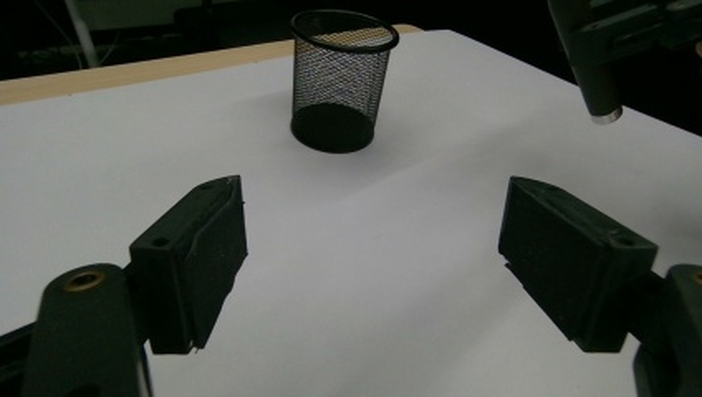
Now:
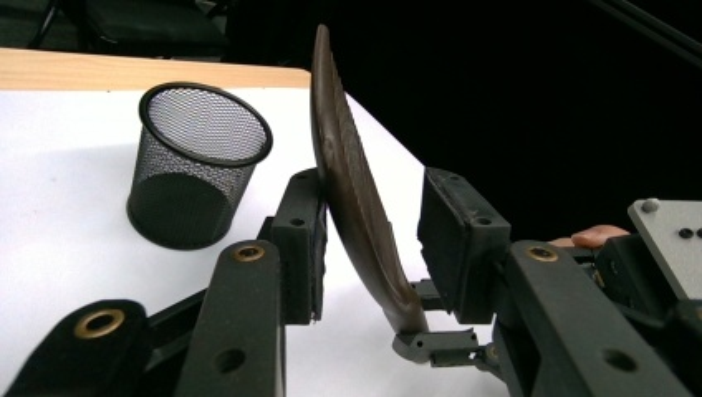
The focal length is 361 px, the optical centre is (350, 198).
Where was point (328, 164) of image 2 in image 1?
moved
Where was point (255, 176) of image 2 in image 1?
[385, 101]
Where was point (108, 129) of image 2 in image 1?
[263, 85]
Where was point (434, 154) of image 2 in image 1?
hidden
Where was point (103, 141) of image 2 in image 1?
[262, 92]
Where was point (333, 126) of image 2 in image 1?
moved
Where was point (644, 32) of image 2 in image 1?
out of view
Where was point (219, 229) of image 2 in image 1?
[366, 131]
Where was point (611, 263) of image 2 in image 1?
out of view
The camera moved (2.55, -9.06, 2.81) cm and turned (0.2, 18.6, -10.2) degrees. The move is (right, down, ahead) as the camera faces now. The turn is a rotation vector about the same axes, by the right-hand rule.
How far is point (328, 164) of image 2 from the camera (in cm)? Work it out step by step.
Same point in image 1: it moved, so can't triangulate
Depth ≈ 10.1 cm
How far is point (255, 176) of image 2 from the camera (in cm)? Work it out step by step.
Same point in image 1: (385, 101)
Lens distortion: small
Without the rotation = (385, 101) rotated by (-0.2, -18.6, 10.2) degrees = (284, 98)
Parallax in y = 98 - 176 = -78 px
Pixels from centre = 98 - 198 = -100 px
Depth = (focal length · move down - pixels from centre · move ahead) / parallax = (361 · (-9.06) - (-100) · 2.81) / (-78) = (-3270.66 - (-281)) / (-78) = -2989.66 / (-78) = 38.3 cm
